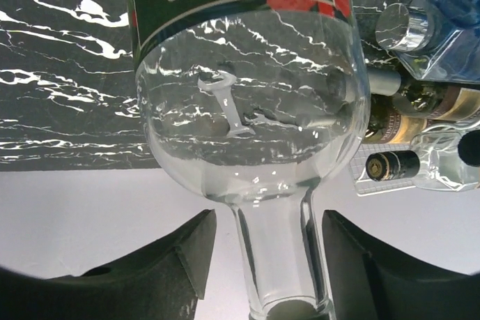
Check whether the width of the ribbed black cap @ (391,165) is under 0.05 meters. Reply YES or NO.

YES

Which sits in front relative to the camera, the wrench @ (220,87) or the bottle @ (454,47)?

the wrench

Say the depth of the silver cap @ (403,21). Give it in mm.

233 millimeters

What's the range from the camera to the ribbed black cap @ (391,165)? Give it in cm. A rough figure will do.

29 centimeters

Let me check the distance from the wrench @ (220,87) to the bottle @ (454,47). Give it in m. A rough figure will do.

0.23 meters

